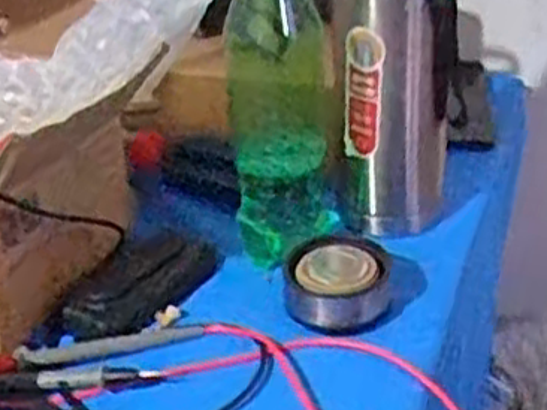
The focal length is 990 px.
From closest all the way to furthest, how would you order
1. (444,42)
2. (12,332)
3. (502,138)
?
(12,332) → (444,42) → (502,138)

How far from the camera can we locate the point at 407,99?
2.202 feet

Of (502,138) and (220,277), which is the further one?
(502,138)

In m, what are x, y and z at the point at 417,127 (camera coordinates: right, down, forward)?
(0.101, -0.054, 0.689)

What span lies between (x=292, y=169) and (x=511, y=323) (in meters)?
0.469

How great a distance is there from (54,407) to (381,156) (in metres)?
0.270

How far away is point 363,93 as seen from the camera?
2.140ft

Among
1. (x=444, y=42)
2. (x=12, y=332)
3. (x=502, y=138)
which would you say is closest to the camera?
(x=12, y=332)

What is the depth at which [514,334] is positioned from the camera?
1.009 metres

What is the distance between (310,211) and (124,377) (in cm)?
16.7

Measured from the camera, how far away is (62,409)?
560 mm

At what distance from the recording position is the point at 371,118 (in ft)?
2.173

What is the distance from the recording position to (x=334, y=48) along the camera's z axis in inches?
27.20

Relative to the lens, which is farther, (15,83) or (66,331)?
(15,83)

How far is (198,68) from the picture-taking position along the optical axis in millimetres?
769

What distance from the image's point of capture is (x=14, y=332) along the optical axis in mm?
596

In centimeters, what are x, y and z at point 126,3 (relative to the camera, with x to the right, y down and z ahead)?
(-9.5, -13.1, 66.0)

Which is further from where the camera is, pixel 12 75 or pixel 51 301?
pixel 12 75

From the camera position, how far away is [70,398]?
1.848 feet

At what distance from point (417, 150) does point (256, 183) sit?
4.75 inches

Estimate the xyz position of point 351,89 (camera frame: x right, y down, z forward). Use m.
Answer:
(0.052, -0.077, 0.655)

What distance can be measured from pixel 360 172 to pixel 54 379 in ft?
0.818
